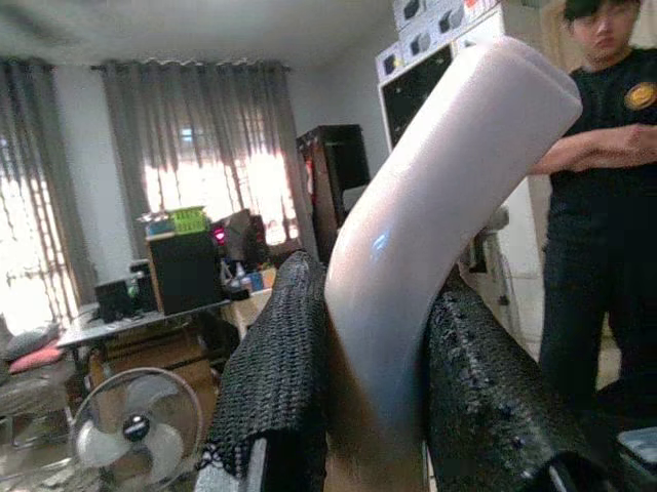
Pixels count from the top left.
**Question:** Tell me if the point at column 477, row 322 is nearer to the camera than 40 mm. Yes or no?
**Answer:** No.

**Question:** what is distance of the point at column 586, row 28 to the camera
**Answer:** ~1041 mm.

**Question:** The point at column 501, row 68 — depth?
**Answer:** ~75 mm.

